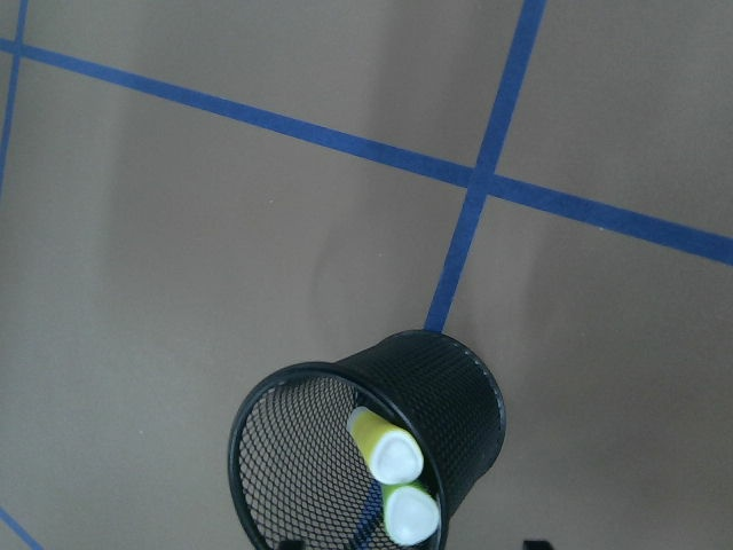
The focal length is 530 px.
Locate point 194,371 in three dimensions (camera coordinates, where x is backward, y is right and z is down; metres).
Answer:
(-0.349, -0.114, 0.065)

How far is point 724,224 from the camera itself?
0.207m

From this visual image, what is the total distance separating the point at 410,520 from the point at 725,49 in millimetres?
209

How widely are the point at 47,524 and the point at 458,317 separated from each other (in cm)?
40.8

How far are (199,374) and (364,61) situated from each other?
0.719ft

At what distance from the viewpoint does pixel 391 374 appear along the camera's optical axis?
20.1cm

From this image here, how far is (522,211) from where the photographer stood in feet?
0.799

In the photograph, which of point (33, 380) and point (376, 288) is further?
point (33, 380)

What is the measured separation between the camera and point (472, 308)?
25.7cm

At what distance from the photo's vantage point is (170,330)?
357 mm

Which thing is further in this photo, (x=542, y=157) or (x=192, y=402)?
(x=192, y=402)

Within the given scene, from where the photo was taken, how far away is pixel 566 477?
241 millimetres

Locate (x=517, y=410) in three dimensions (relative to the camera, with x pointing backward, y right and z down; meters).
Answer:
(-0.250, 0.071, 0.065)

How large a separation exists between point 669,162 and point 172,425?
0.332m

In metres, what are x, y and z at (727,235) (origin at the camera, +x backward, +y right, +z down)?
(-0.207, 0.142, -0.015)

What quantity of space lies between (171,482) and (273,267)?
0.178 meters

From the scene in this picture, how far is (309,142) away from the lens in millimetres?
295

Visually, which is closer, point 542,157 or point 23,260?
point 542,157

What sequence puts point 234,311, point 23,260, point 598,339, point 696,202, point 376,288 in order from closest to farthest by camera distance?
point 696,202
point 598,339
point 376,288
point 234,311
point 23,260

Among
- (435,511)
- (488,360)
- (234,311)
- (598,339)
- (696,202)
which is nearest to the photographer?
(435,511)

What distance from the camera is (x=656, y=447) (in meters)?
0.223

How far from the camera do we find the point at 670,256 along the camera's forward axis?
0.711 feet

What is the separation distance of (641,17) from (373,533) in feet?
0.827
